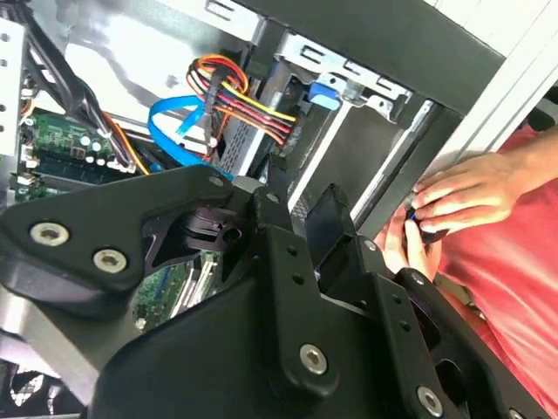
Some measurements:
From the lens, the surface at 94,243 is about 6.7 cm away.
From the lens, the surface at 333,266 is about 12.3 cm away.
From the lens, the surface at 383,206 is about 23.1 cm away.
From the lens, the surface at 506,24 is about 36.8 cm away.
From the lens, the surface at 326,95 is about 18.7 cm away.
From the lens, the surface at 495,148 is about 47.8 cm away.
